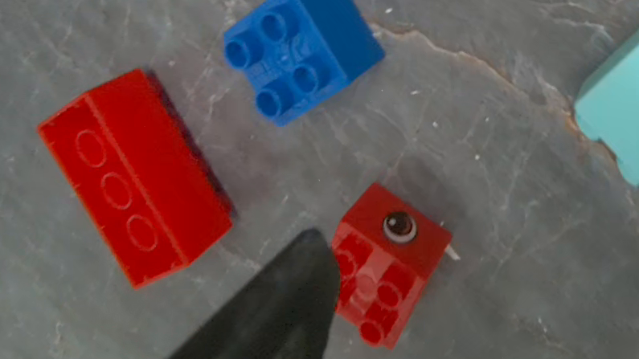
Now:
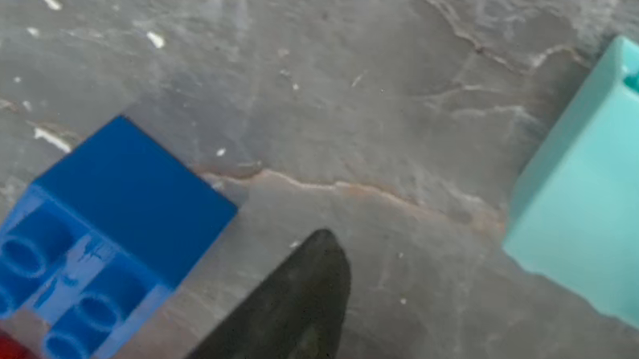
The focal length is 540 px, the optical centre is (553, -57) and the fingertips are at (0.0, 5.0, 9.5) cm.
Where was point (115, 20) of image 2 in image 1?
out of view
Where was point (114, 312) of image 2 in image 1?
[313, 82]
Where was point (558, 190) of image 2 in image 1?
[618, 74]
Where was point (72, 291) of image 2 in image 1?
[291, 62]
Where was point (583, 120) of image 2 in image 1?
out of view
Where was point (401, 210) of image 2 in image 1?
[498, 84]
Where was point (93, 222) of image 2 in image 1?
[315, 22]
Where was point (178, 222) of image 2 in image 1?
[355, 46]
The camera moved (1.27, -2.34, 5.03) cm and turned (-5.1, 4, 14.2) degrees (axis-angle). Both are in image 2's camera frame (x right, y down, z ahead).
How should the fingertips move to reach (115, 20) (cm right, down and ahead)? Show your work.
Match in image 1: out of view, so can't triangulate
Depth ~ 10.6 cm
Right of the camera = (x - centre x) * depth / focal length = (115 - 553) * 10.6 / 540 = -8.6 cm
Down from the camera = (y - centre y) * depth / focal length = (20 - (-57)) * 10.6 / 540 = 1.5 cm
From the fingertips = (right, down, depth) - fingertips = (-8.6, 1.5, 10.6) - (0.0, 5.0, 9.5) = (-8.6, -3.5, 1.1) cm
Between the fingers? no
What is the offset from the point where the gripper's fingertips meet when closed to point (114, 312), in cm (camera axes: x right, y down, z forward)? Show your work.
Match in image 1: (313, 82)
Lens distortion: small
Without the rotation = (313, 82) rotated by (5.1, -4, -14.2) degrees = (310, 95)
Parallax in y = 95 - 312 = -217 px
Pixels from centre = 95 - (-57) = 152 px
Depth = (focal length * move down - pixels from centre * move ahead) / parallax = (540 * (-2.34) - 152 * 5.03) / (-217) = (-1263.6 - 764.56) / (-217) = -2028.16 / (-217) = 9.3 cm
Right of the camera ~ -7.6 cm
Down from the camera ~ 6.0 cm
From the fingertips = (right, down, depth) - fingertips = (-7.6, 6.0, 9.3) - (0.0, 5.0, 9.5) = (-7.6, 1.0, -0.2) cm
Between the fingers? no
